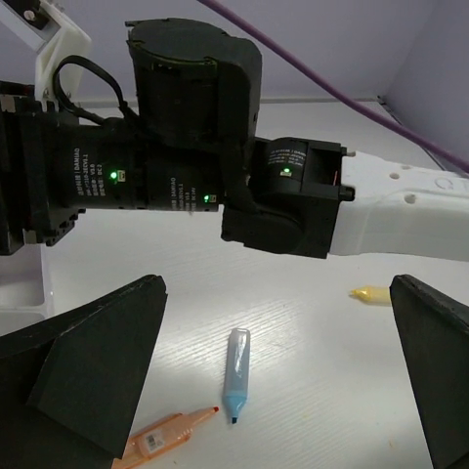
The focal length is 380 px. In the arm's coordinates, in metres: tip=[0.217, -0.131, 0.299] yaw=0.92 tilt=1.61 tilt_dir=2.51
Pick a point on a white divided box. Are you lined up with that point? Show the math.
White divided box: at (14, 293)
Where the gripper would land if lowered vertically: (187, 454)
Offset right in the picture ≈ -0.203 m
Offset up in the picture ≈ 0.133 m
Picture right, in the arm's axes = (cos(yaw), sin(yaw)) = (cos(0.92), sin(0.92)) = (0.606, 0.796)
Picture up, in the arm's axes = (-sin(yaw), cos(yaw)) = (-0.796, 0.606)
Move = offset right * picture right + offset up * picture up = -0.203 * (0.606, 0.796) + 0.133 * (-0.796, 0.606) = (-0.229, -0.081) m
Target = tip + move = (0.217, -0.131) + (-0.229, -0.081) = (-0.012, -0.212) m
Length of the move = sqrt((-0.229)^2 + (-0.081)^2) = 0.243 m
Lined up (within 0.02 m)? 0.243 >= 0.02, so no
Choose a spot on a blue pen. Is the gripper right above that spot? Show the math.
Blue pen: at (237, 359)
Where the gripper would land if lowered vertically: (187, 454)
Offset right in the picture ≈ 0.038 m
Offset up in the picture ≈ 0.095 m
Picture right, in the arm's axes = (cos(yaw), sin(yaw)) = (cos(0.92), sin(0.92)) = (0.606, 0.796)
Picture up, in the arm's axes = (-sin(yaw), cos(yaw)) = (-0.796, 0.606)
Move = offset right * picture right + offset up * picture up = 0.038 * (0.606, 0.796) + 0.095 * (-0.796, 0.606) = (-0.053, 0.088) m
Target = tip + move = (0.217, -0.131) + (-0.053, 0.088) = (0.164, -0.043) m
Length of the move = sqrt((-0.053)^2 + 0.088^2) = 0.103 m
Lined up (within 0.02 m)? 0.103 >= 0.02, so no
